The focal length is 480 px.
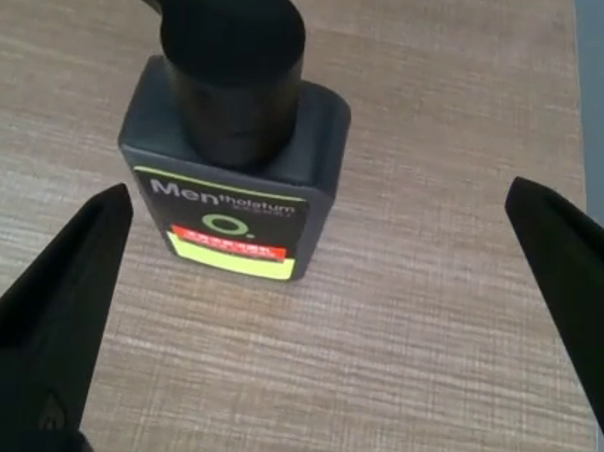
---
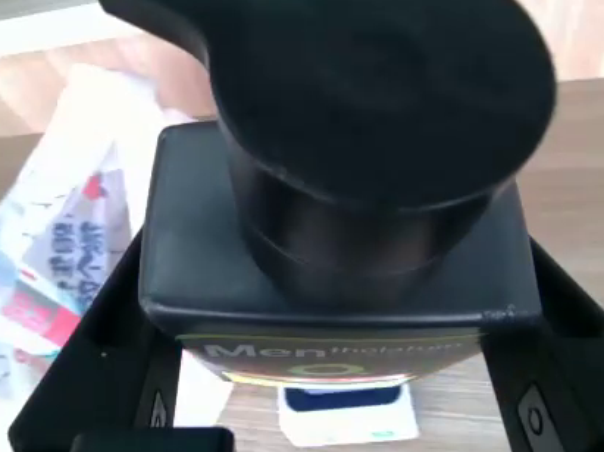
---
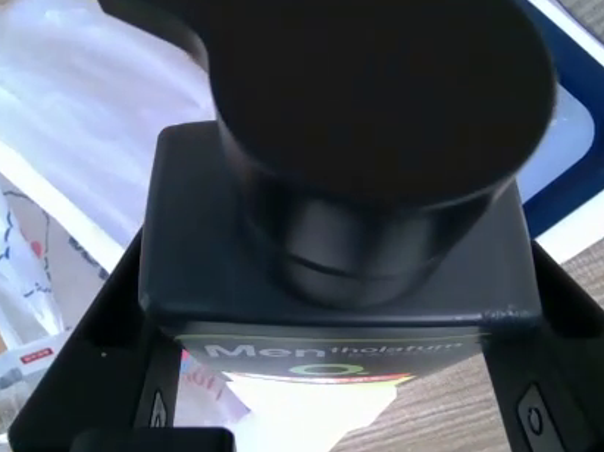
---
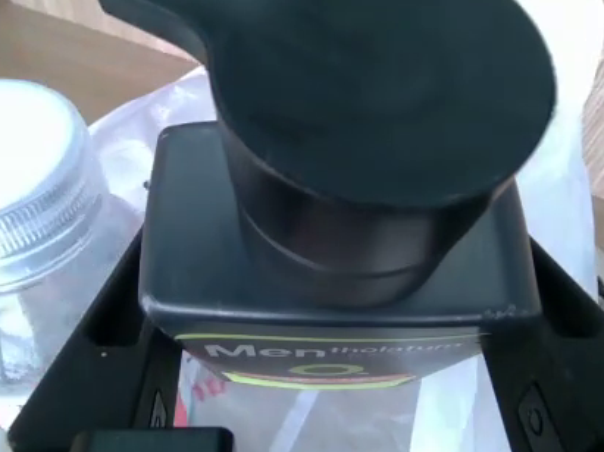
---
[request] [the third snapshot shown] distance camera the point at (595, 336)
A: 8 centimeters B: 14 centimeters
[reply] A
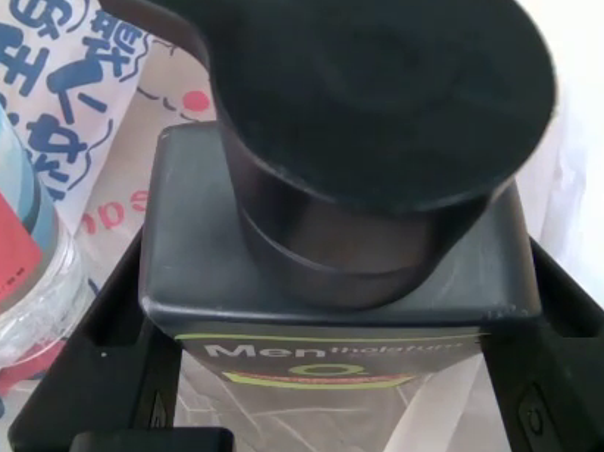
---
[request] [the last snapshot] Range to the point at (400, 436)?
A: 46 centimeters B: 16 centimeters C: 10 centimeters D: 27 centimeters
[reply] B
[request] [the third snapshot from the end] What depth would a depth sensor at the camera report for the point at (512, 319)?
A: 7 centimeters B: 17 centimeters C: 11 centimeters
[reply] A
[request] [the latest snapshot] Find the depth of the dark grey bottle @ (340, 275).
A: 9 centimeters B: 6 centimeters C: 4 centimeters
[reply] B
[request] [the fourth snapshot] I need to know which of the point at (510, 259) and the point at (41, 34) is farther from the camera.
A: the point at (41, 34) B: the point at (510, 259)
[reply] A
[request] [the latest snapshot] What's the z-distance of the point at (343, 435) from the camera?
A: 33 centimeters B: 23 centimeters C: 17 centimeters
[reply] C
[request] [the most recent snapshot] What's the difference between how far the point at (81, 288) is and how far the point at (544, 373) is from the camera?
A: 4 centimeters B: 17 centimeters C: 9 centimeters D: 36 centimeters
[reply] C
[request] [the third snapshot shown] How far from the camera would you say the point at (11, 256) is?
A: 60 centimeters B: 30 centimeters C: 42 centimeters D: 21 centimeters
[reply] B
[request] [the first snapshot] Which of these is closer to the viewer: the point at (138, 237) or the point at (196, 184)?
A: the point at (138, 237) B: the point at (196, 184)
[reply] B
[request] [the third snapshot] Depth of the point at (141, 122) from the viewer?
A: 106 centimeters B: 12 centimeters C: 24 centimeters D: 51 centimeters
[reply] C
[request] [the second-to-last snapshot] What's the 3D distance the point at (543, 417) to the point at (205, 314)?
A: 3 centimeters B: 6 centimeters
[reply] B
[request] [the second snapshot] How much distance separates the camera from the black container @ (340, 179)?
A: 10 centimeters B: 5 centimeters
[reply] B
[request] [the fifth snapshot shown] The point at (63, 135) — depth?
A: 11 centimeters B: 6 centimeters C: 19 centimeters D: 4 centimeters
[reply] C
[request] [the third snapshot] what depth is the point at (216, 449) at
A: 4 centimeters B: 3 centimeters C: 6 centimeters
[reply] C
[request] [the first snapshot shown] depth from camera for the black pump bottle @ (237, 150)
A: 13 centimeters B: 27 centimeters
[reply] A
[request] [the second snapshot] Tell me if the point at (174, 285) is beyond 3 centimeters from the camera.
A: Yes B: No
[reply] A
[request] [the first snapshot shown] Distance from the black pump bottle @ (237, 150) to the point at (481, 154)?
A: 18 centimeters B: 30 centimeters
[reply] A
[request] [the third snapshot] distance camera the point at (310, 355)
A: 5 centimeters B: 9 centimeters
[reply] B
